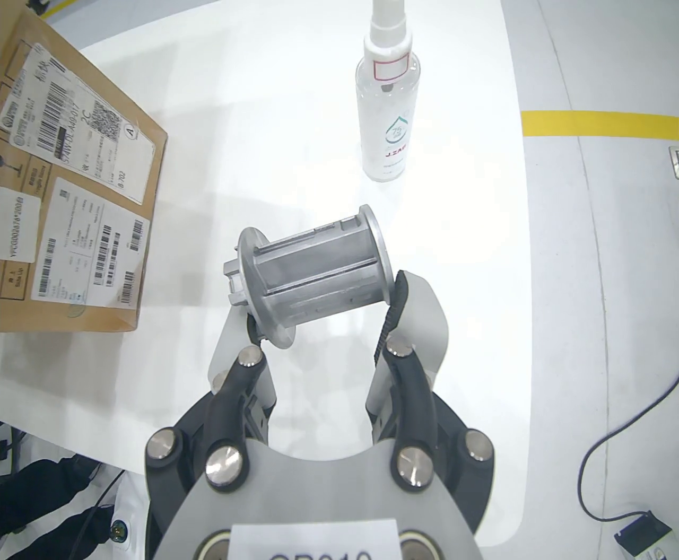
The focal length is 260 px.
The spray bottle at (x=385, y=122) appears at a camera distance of 7 inches.
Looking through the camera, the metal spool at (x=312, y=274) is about 4 inches away.
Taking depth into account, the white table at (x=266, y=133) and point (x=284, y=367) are 10 inches apart.
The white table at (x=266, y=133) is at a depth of 11 inches.
